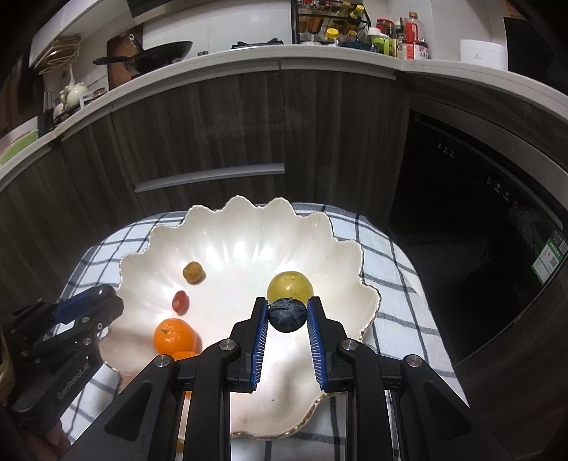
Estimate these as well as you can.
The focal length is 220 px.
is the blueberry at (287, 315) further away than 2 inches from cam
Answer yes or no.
Yes
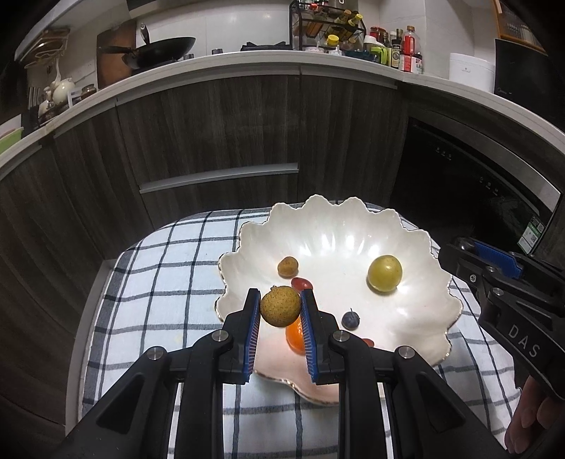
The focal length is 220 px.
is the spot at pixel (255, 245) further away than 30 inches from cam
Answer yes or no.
No
